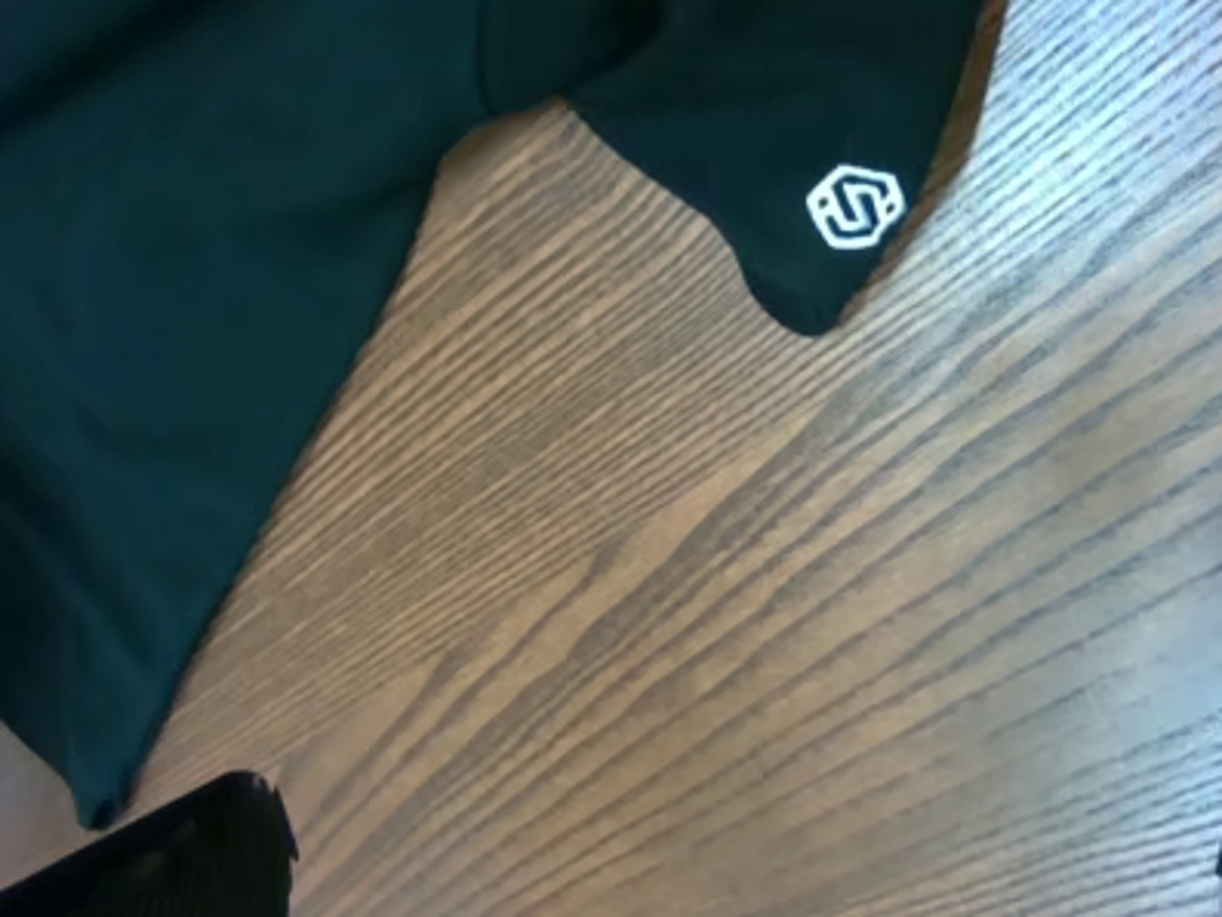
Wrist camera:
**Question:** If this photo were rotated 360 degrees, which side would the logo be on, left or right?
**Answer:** right

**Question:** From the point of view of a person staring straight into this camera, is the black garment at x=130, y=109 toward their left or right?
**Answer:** right

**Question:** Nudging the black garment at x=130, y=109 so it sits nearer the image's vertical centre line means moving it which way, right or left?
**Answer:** right

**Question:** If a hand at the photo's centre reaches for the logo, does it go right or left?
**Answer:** right

